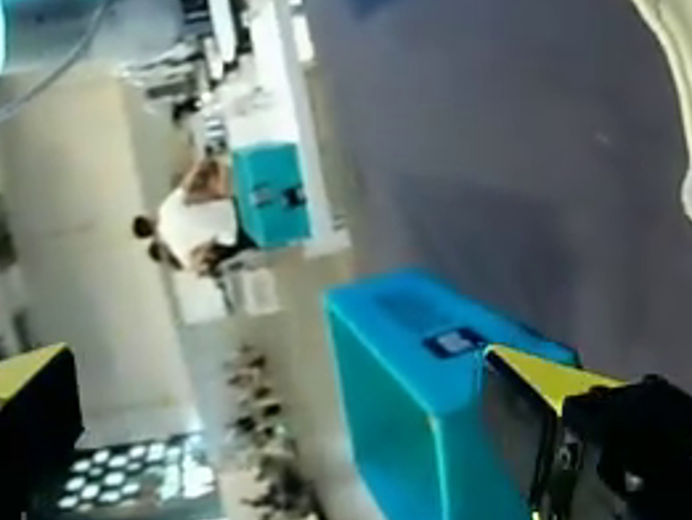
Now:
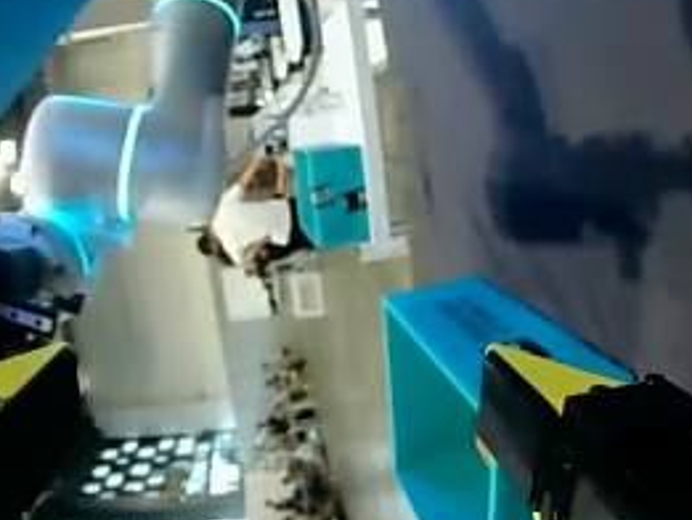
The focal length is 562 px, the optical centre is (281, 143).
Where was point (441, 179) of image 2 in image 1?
[373, 173]
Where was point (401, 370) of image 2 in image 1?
[347, 363]
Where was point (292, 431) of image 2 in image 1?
[260, 428]
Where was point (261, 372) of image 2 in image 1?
[222, 372]
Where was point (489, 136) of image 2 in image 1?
[418, 131]
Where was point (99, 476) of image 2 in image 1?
[74, 488]
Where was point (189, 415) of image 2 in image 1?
[156, 420]
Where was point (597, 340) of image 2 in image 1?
[537, 327]
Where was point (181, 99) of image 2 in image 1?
moved
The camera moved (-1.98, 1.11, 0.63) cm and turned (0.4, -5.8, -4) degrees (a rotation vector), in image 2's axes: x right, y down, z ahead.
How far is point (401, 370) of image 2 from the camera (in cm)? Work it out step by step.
Match in image 1: (347, 363)
Lens distortion: too large to triangulate
Depth by eye ≈ 73.3 cm
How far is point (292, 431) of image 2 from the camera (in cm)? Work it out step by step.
Match in image 1: (260, 428)
Lens distortion: too large to triangulate
Depth by eye ≈ 743.1 cm
